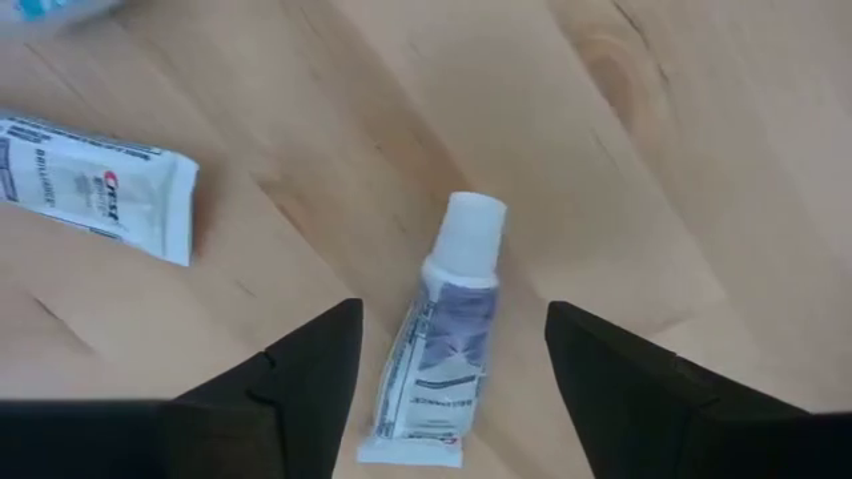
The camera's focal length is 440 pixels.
Q1. Relative to where the hand is now, is the toothpaste tube at x=108, y=185 left or right?
A1. Left.

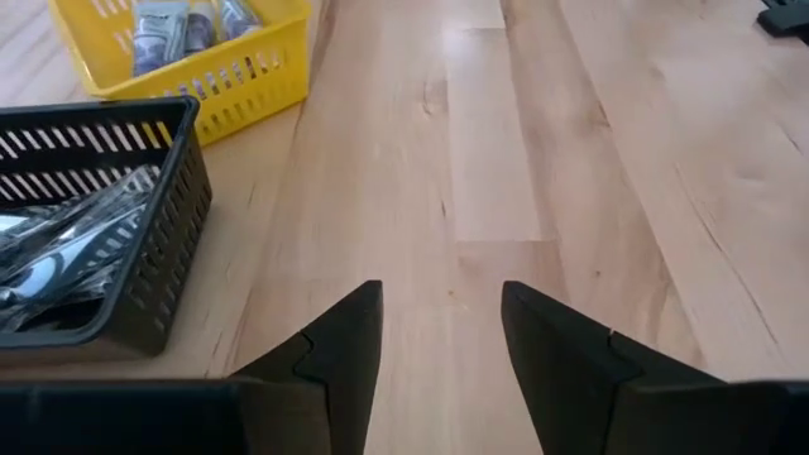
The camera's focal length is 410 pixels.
Q2. Relative to where the hand is now, is the black bin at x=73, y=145 left or right?
A2. Left.

